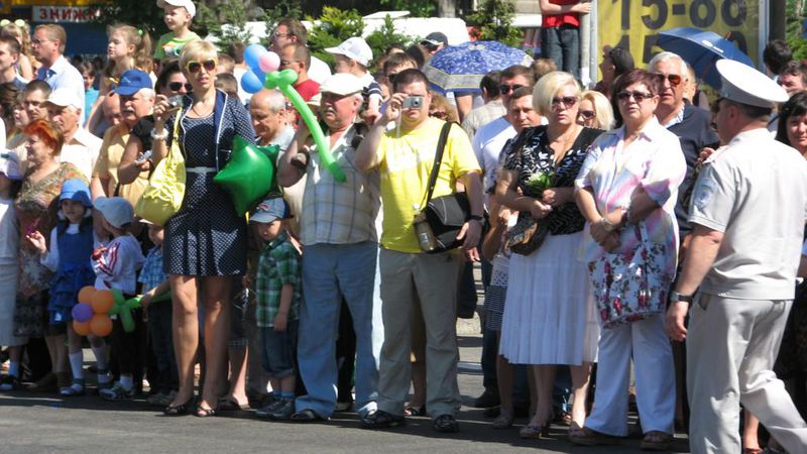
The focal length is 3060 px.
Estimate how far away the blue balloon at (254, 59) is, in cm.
2385.9
